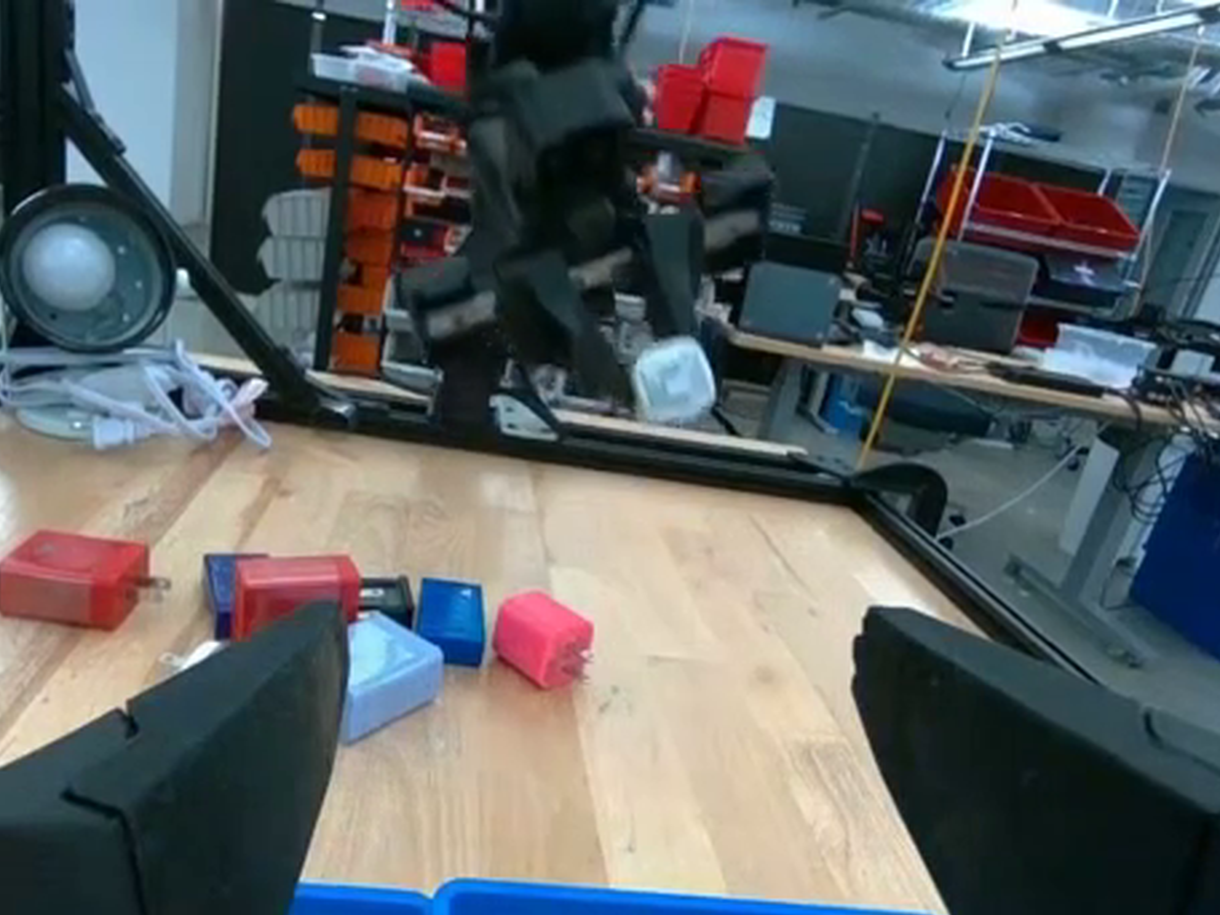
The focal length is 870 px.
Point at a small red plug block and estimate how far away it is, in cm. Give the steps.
Location: (541, 640)
Edge pixels: (499, 614), (584, 665)
Span in pixels = √((584 - 499)² + (665 - 614)²) = 99 px
True span ≈ 5.0 cm
Distance from the camera = focal length × true span / span in pixels = 870 × 5.0 / 99 = 43.9 cm
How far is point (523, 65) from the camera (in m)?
0.413
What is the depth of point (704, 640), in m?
0.506
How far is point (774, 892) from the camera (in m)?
0.325
